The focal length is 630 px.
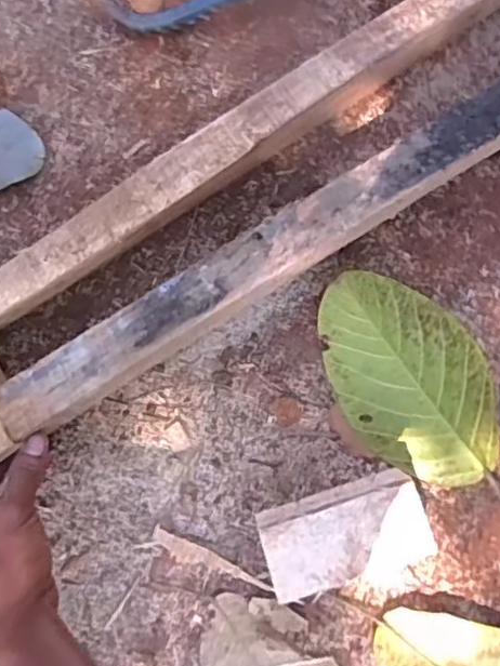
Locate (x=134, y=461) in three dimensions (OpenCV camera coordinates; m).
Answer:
(-0.095, 0.096, 0.527)

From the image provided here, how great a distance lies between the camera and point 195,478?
1.729 ft

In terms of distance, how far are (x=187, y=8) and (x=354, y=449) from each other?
0.41m

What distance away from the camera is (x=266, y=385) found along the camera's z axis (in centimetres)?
52.9

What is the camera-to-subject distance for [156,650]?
522 millimetres

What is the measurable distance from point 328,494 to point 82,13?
0.47 m

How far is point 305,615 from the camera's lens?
52.4 cm

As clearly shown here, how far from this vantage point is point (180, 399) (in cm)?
52.8

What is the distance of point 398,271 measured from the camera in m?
0.53

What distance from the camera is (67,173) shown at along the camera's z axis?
0.54 metres

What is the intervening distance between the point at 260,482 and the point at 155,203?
0.24 m

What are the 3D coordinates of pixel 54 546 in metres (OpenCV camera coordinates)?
(-0.155, 0.160, 0.520)

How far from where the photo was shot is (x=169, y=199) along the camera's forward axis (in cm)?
47.1

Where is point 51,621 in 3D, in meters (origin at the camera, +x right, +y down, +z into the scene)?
(-0.122, 0.168, 0.409)

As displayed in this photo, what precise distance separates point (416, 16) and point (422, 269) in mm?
207

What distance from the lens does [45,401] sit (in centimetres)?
45.2
